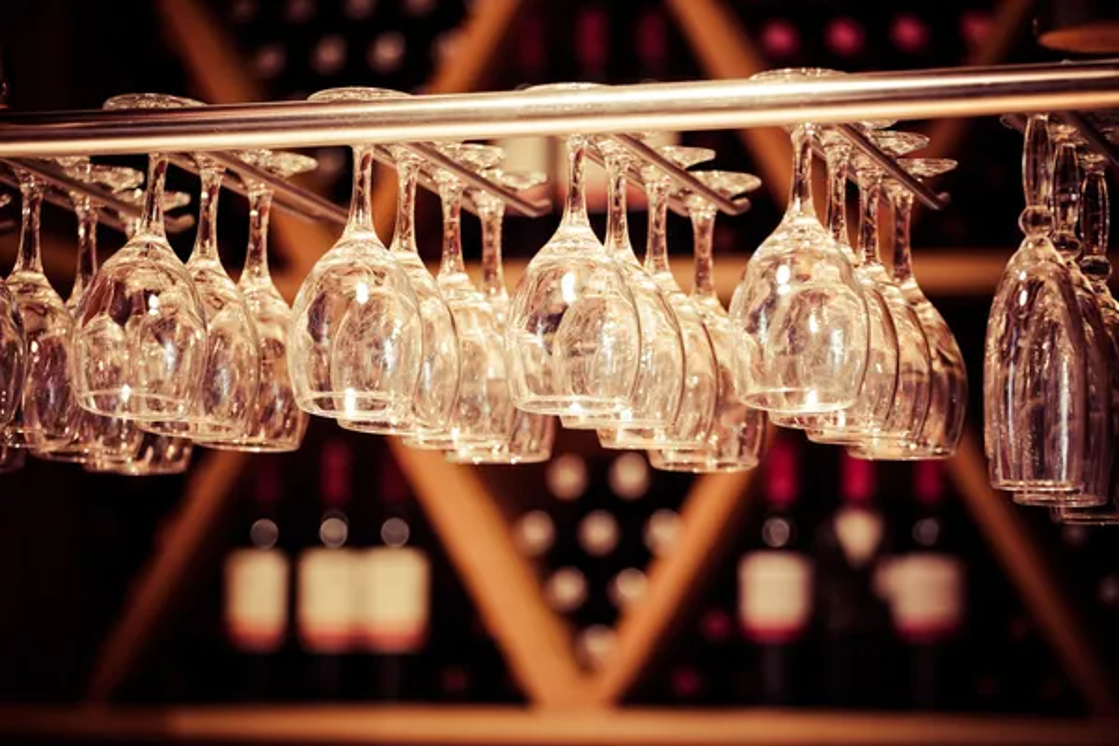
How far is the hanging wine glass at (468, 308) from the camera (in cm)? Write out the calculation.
Edges: (489, 146), (456, 450)
True size ≈ 19.9 cm
Size in the image = sqrt((489 - 456)^2 + (450 - 146)^2) = 306 px
Focal length ≈ 2920 px
Distance from the camera = focal length * true size / size in the image = 2920 * 19.9 / 306 = 189.9 cm
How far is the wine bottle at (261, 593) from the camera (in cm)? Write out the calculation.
Edges: (261, 460), (252, 700)
True size ≈ 28.1 cm
Size in the image = sqrt((261 - 252)^2 + (700 - 460)^2) = 240 px
Distance from the camera = focal length * true size / size in the image = 2920 * 28.1 / 240 = 341.9 cm
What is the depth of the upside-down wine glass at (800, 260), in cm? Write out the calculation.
Edges: (793, 126), (819, 415)
True size ≈ 17.0 cm
Size in the image = sqrt((819 - 793)^2 + (415 - 126)^2) = 290 px
Distance from the camera = focal length * true size / size in the image = 2920 * 17.0 / 290 = 171.2 cm
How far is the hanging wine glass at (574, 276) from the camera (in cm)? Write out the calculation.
Edges: (574, 135), (574, 417)
True size ≈ 16.6 cm
Size in the image = 417 - 135 = 282 px
Distance from the camera = focal length * true size / size in the image = 2920 * 16.6 / 282 = 171.9 cm
